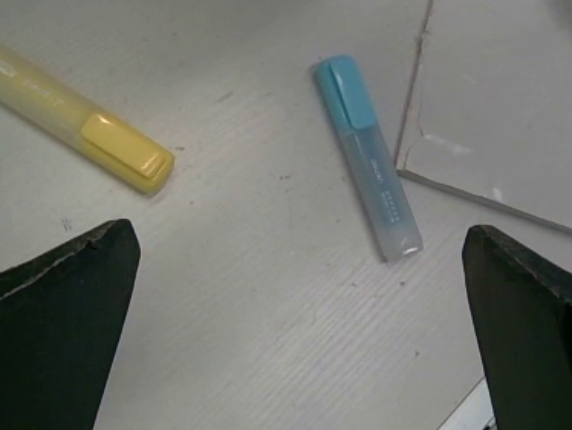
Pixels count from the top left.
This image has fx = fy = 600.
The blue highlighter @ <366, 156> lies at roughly 324 millimeters from the camera.
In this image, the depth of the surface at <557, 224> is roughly 350 millimeters.
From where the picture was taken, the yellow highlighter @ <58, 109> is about 287 millimeters away.
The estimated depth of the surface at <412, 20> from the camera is 359 millimeters.
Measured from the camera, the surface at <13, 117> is 294 millimeters away.
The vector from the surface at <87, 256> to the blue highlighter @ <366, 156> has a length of 220 millimeters.
